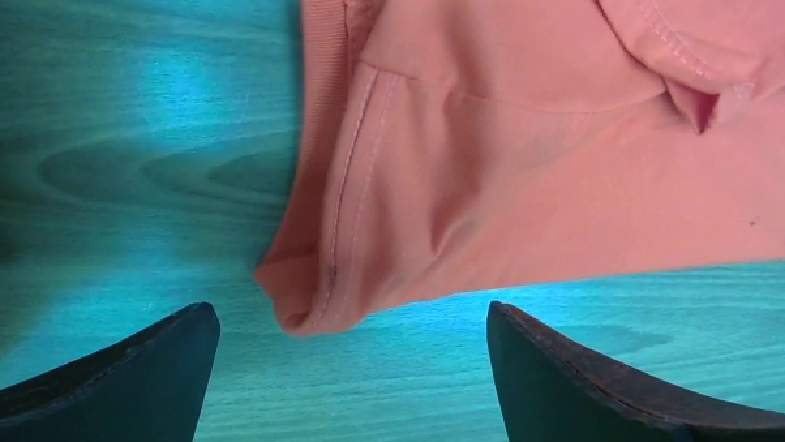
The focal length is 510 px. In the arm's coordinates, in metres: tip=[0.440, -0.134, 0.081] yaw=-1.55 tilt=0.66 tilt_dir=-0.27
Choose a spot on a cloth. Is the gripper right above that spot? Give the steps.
Cloth: pixel (537, 110)
Spot straight below the gripper: (332, 277)
Error right in the picture ≈ 0.072 m
Error up in the picture ≈ 0.058 m
Picture right, in the arm's axes = (cos(yaw), sin(yaw)) = (cos(-1.55), sin(-1.55)) = (0.021, -1.000)
Picture up, in the arm's axes = (-sin(yaw), cos(yaw)) = (1.000, 0.021)
Move = error right · picture right + error up · picture up = 0.072 · (0.021, -1.000) + 0.058 · (1.000, 0.021) = (0.060, -0.071) m
Goal = tip + move = (0.440, -0.134) + (0.060, -0.071) = (0.500, -0.205) m
Distance to move = √(0.060² + (-0.071)²) = 0.093 m
Lined up (within 0.02 m)? 0.093 ≥ 0.02, so no
